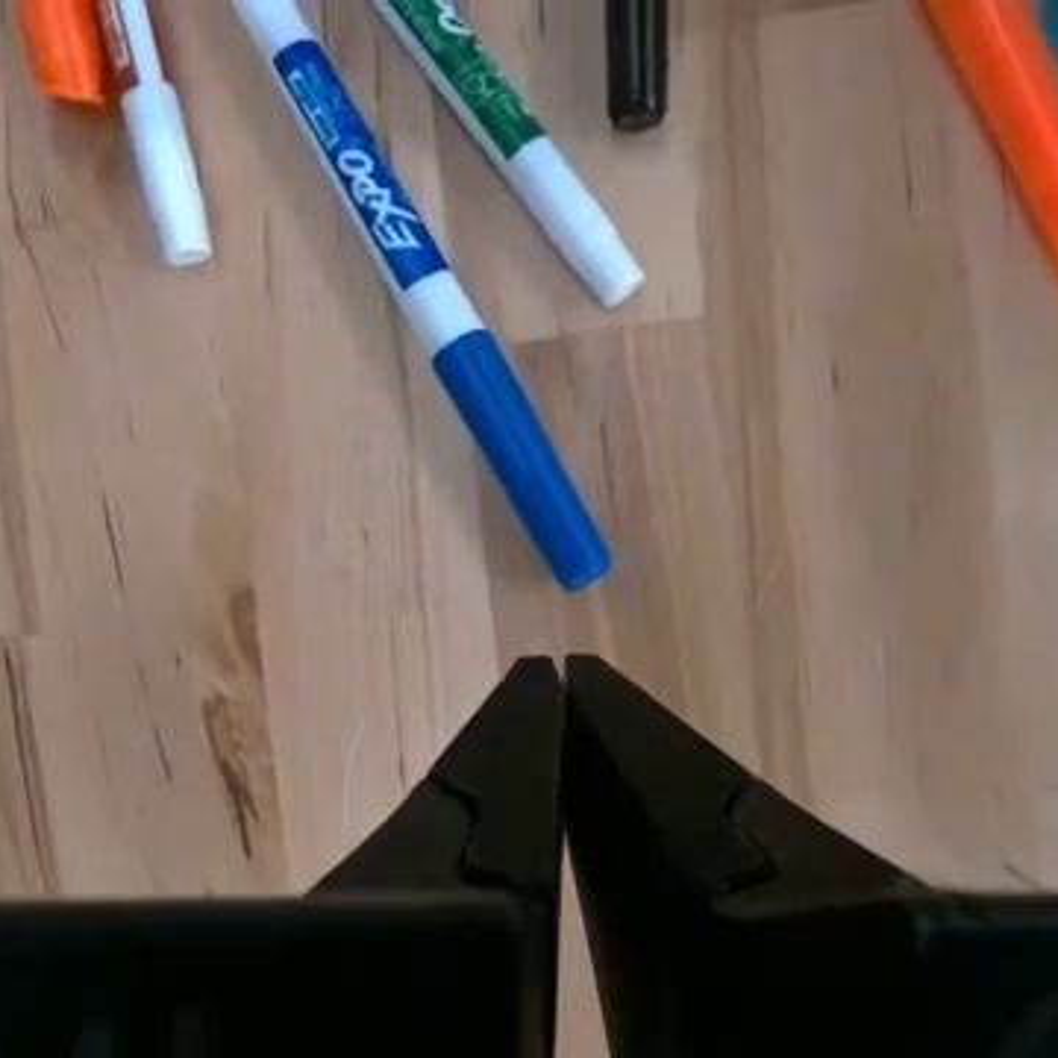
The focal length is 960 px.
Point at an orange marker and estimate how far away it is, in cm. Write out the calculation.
Pixel: (63, 77)
Edges: (30, 58), (102, 44)
Apparent size = sqrt((102 - 30)^2 + (58 - 44)^2) = 73 px
Real size: about 1.3 cm
Depth = focal length * real size / apparent size = 960 * 1.3 / 73 = 17.1 cm
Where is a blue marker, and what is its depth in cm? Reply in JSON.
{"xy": [430, 295], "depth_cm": 16.2}
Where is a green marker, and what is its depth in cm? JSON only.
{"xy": [553, 195], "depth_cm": 16.2}
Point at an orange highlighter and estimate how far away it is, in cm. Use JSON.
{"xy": [1030, 145], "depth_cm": 15.3}
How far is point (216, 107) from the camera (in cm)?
17.8
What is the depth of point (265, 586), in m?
0.178
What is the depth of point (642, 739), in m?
0.081
